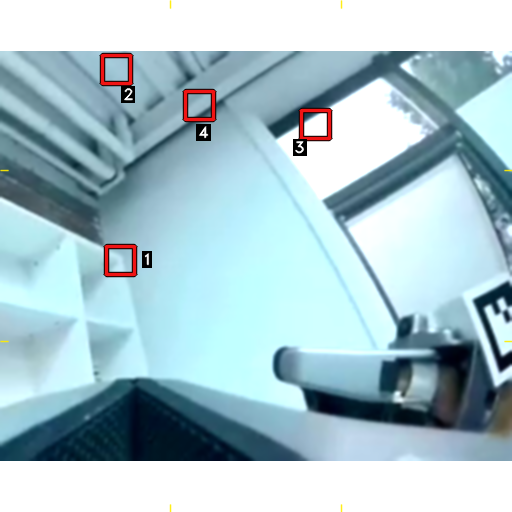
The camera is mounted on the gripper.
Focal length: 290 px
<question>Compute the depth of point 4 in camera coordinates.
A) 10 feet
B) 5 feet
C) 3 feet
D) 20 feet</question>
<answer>B) 5 feet</answer>
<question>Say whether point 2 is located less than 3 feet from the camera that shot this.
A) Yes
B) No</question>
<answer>B) No</answer>
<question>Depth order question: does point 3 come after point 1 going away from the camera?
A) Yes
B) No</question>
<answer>A) Yes</answer>
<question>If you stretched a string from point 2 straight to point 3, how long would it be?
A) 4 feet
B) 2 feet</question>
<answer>A) 4 feet</answer>
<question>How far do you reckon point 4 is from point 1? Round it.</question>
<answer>3 feet</answer>
